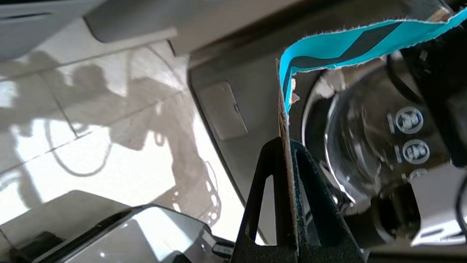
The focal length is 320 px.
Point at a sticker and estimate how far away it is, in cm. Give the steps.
Position in the image: (416, 152)
Opposite edges: (416, 139), (416, 164)
Size in pixels = 164 − 139 = 25 px
Physical size ≈ 5.2 cm
Depth = focal length × physical size / size in pixels = 320 × 5.2 / 25 = 66.6 cm
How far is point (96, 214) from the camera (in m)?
0.72
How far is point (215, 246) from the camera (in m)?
0.57
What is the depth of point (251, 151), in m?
0.95
